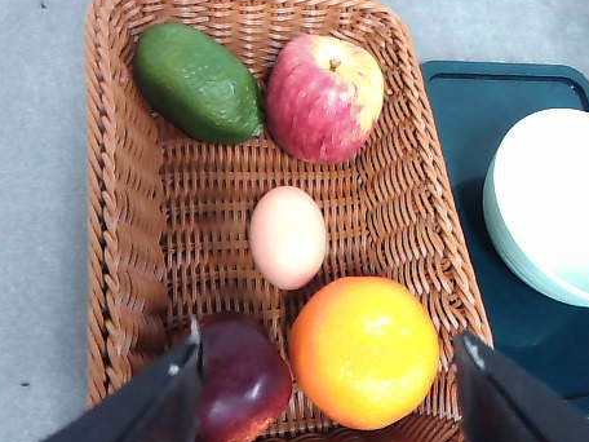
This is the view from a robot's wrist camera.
### would the red-yellow apple at (x=326, y=87) be more than 4.3 centimetres across
yes

### is the egg over 10 centimetres wide
no

### Find the depth of the red-yellow apple at (x=326, y=87). Use cm.
roughly 32.8 centimetres

### Measure the straight-line distance from the red-yellow apple at (x=326, y=87) to the basket at (x=173, y=197). Use cm.
roughly 11.3 centimetres

### Find the distance between the egg and the camera. Use cm.
roughly 32.2 centimetres

